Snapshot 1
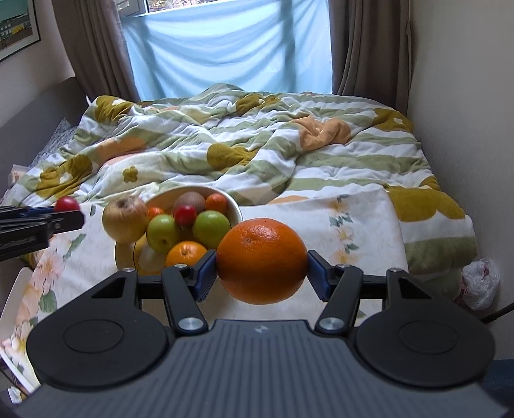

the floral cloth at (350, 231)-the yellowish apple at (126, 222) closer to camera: the yellowish apple
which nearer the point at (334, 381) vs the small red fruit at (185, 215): the point at (334, 381)
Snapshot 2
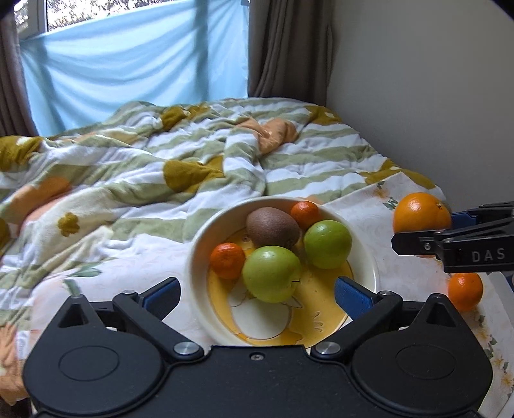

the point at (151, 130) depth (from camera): 824 mm
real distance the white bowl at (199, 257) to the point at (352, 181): 494 mm
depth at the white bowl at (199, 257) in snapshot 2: 236 mm
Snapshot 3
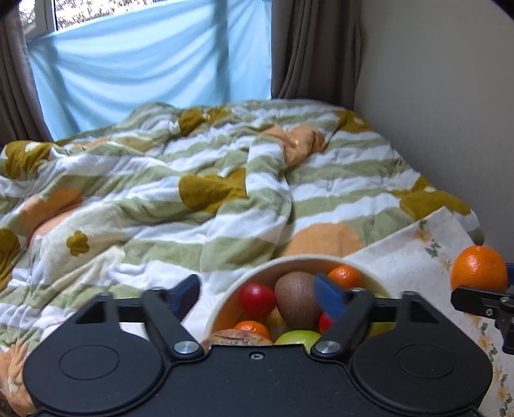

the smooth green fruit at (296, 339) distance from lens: 166 mm
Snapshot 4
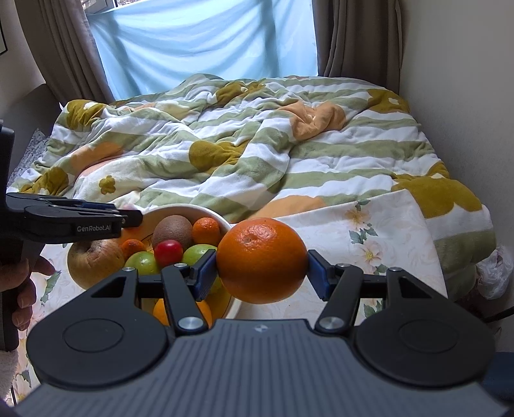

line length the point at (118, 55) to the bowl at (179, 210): 1449 mm
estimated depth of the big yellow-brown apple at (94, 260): 192 mm
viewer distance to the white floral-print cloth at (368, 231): 272 mm
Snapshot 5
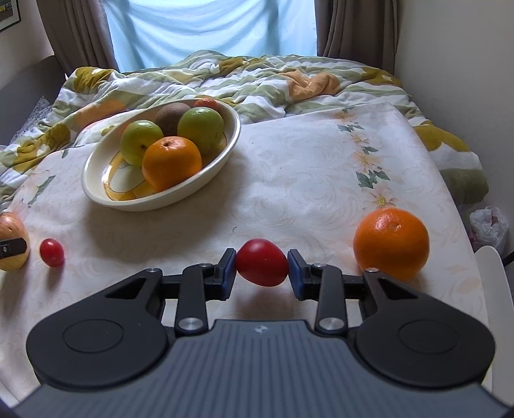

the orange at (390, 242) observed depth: 134 mm
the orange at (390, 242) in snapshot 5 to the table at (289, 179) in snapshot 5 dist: 120 mm
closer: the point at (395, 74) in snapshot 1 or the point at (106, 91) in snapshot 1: the point at (395, 74) in snapshot 1
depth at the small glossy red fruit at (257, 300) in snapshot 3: 207 mm
